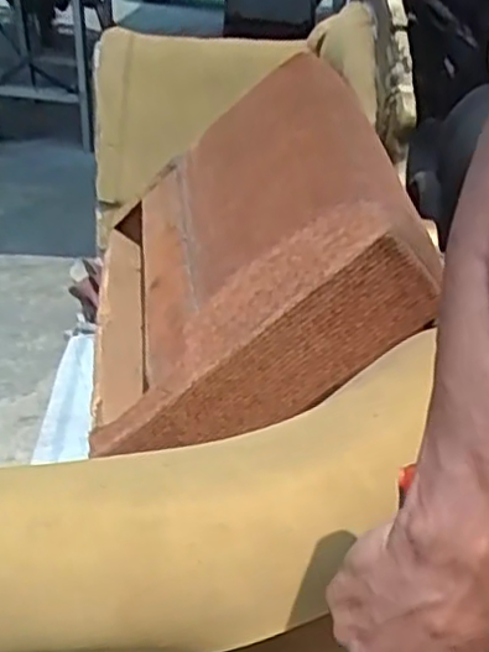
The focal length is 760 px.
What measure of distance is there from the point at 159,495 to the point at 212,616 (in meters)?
0.127

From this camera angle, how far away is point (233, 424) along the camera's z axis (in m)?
1.111

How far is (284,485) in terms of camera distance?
740mm

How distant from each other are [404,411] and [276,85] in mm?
949

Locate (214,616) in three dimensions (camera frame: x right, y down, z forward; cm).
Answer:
(-2.8, 26.6, 66.8)

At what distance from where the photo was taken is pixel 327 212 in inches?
43.85

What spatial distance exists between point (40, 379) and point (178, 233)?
2.406 feet

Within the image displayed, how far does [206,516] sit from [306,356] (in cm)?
41.1

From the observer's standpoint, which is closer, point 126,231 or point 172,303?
point 172,303

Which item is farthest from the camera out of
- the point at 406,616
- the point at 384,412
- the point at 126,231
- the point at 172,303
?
the point at 126,231

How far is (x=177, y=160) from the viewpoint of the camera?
1686mm

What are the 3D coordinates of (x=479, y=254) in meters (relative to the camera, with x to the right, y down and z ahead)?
(0.108, -0.032, 0.356)

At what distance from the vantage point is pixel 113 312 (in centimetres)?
145.8

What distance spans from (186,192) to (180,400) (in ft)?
1.940

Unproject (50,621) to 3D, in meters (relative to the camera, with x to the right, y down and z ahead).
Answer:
(-0.167, 0.252, 0.630)

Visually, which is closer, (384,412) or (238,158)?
(384,412)

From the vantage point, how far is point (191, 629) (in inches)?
26.10

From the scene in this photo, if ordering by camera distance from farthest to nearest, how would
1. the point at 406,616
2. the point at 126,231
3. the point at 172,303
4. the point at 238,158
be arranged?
the point at 126,231
the point at 238,158
the point at 172,303
the point at 406,616

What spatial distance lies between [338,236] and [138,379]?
511 mm

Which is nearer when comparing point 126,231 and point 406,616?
point 406,616

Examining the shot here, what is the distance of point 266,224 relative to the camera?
126.3 centimetres

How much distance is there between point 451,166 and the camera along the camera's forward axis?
190.7 cm

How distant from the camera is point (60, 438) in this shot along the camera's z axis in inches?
49.64
